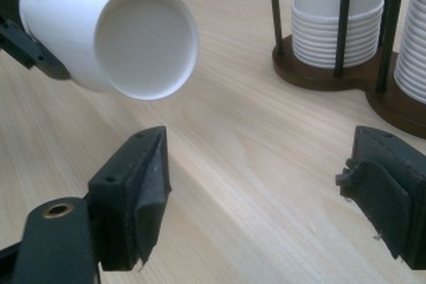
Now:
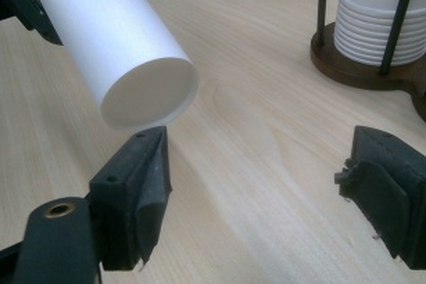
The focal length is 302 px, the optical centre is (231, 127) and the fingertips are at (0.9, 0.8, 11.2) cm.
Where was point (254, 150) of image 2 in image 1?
[221, 155]
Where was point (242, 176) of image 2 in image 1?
[209, 180]
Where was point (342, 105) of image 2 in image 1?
[303, 108]
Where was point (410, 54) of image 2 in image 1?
[359, 56]
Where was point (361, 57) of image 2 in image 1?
[317, 62]
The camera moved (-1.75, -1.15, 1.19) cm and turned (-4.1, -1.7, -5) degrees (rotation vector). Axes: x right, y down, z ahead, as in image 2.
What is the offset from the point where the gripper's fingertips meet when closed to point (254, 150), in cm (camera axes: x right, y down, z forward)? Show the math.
In image 1: (221, 155)
Lens distortion: small
Without the rotation = (221, 155) rotated by (4.1, 1.7, 5) degrees = (229, 133)
Parallax in x = 229 - 254 = -25 px
Pixels from centre = 229 - 231 = -2 px
Depth = (focal length * move right - pixels from centre * move ahead) / parallax = (302 * (-1.75) - (-2) * 1.19) / (-25) = (-528.5 - (-2.38)) / (-25) = -526.12 / (-25) = 21.0 cm
Right of the camera = (x - centre x) * depth / focal length = (254 - 231) * 21.0 / 302 = 1.6 cm
Down from the camera = (y - centre y) * depth / focal length = (150 - 127) * 21.0 / 302 = 1.6 cm
Offset = (right, down, depth) - fingertips = (1.6, 1.6, 21.0) - (0.9, 0.8, 11.2) = (0.7, 0.8, 9.8) cm
Is that point where the fingertips would close? no
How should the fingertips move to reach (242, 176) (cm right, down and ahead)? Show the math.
In image 1: (209, 180)
Lens distortion: small
Without the rotation = (209, 180) rotated by (4.1, 1.7, 5) degrees = (215, 156)
Parallax in x = 215 - 242 = -27 px
Pixels from centre = 215 - 231 = -16 px
Depth = (focal length * move right - pixels from centre * move ahead) / parallax = (302 * (-1.75) - (-16) * 1.19) / (-27) = (-528.5 - (-19.04)) / (-27) = -509.46 / (-27) = 18.9 cm
Right of the camera = (x - centre x) * depth / focal length = (242 - 231) * 18.9 / 302 = 0.7 cm
Down from the camera = (y - centre y) * depth / focal length = (176 - 127) * 18.9 / 302 = 3.1 cm
Offset = (right, down, depth) - fingertips = (0.7, 3.1, 18.9) - (0.9, 0.8, 11.2) = (-0.2, 2.3, 7.7) cm
Is that point where the fingertips would close? no
